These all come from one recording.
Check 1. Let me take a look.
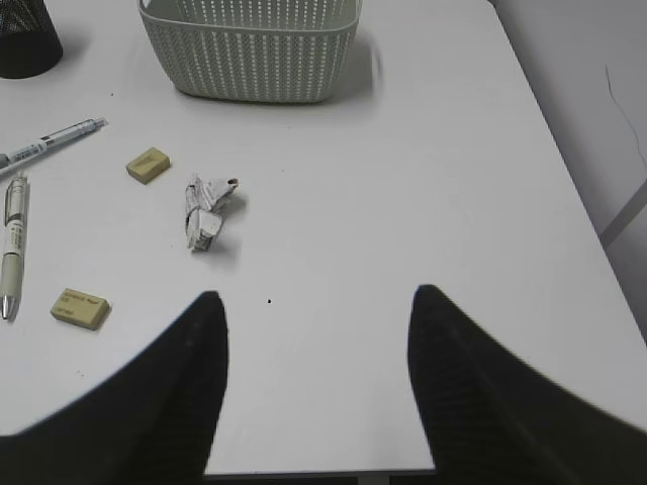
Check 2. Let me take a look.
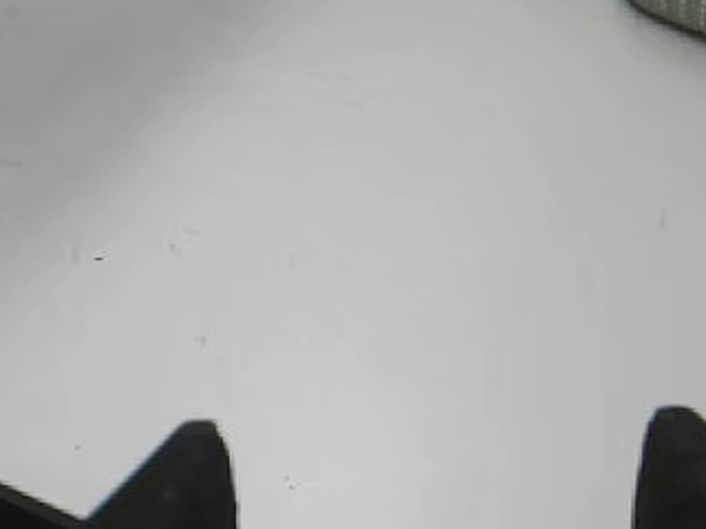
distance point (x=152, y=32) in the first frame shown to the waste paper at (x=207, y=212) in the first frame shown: 0.191 m
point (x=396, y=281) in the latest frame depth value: 0.419 m
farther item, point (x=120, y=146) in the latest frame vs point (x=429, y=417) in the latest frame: point (x=120, y=146) in the latest frame
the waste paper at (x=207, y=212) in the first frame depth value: 0.385 m
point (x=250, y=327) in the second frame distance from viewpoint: 0.409 m
